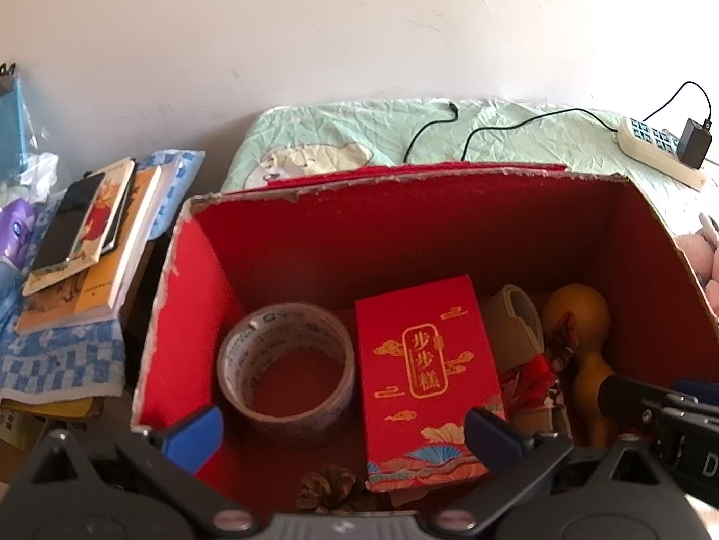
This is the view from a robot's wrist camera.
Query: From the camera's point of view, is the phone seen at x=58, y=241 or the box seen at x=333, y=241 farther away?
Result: the phone
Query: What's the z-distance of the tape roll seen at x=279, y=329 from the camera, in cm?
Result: 25.9 cm
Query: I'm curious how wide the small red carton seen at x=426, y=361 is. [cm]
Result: 8.0 cm
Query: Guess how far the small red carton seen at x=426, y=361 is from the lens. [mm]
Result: 224 mm
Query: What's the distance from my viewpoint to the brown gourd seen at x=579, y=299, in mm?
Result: 231 mm
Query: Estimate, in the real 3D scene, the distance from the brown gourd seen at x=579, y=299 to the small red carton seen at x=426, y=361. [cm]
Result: 12.3 cm
